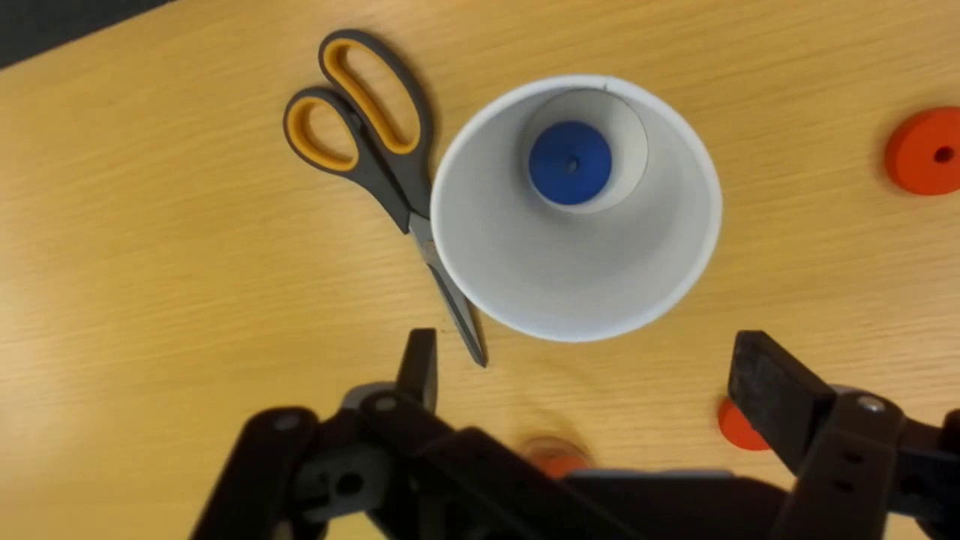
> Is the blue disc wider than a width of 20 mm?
Yes
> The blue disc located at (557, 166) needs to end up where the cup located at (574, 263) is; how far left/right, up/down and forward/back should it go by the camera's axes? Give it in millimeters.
1 mm right, 48 mm down, 44 mm back
